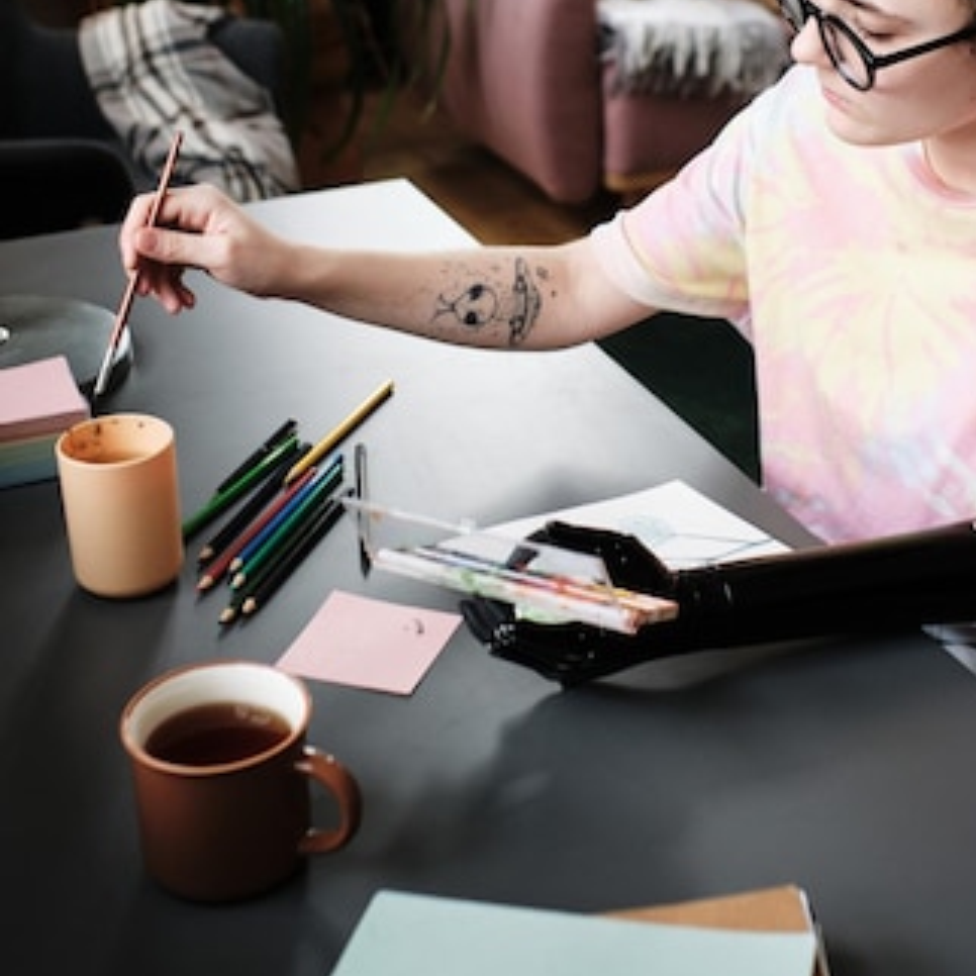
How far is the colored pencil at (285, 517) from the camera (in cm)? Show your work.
Opposite edges: (228, 570), (344, 465)
Real size across the line of sight ≈ 10.1 cm
Size in the image = √((344 - 228)² + (570 - 465)²) = 156 px
Focal length ≈ 1760 px
Depth = focal length · real size / size in the image = 1760 · 10.1 / 156 = 113.9 cm
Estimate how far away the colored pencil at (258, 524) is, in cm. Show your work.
Opposite edges: (310, 465), (197, 590)
Real size across the line of sight ≈ 10.8 cm
Size in the image = √((310 - 197)² + (590 - 465)²) = 169 px
Depth = focal length · real size / size in the image = 1760 · 10.8 / 169 = 112.5 cm
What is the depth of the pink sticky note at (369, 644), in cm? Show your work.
Opposite edges: (279, 666), (459, 619)
Real size across the line of sight ≈ 10.8 cm
Size in the image = √((459 - 279)² + (666 - 619)²) = 186 px
Depth = focal length · real size / size in the image = 1760 · 10.8 / 186 = 102.2 cm
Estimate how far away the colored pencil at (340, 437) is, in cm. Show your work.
Opposite edges: (289, 479), (393, 386)
Real size across the line of sight ≈ 9.9 cm
Size in the image = √((393 - 289)² + (479 - 386)²) = 140 px
Depth = focal length · real size / size in the image = 1760 · 9.9 / 140 = 124.5 cm
